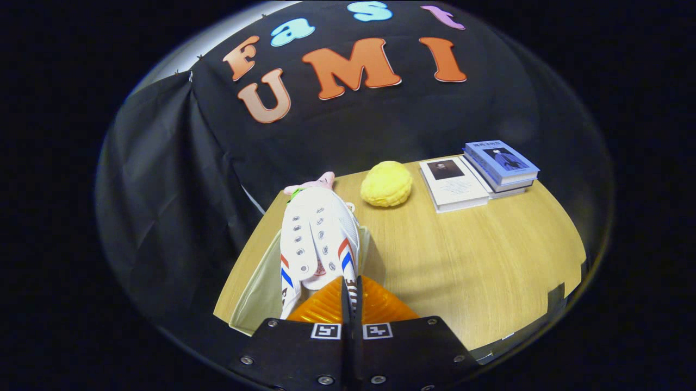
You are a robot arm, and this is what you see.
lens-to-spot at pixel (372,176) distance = 52 centimeters
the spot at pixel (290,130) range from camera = 75 centimeters
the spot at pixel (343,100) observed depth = 64 centimeters
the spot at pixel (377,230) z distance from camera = 47 centimeters
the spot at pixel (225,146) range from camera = 82 centimeters
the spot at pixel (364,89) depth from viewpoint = 59 centimeters
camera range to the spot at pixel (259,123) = 73 centimeters
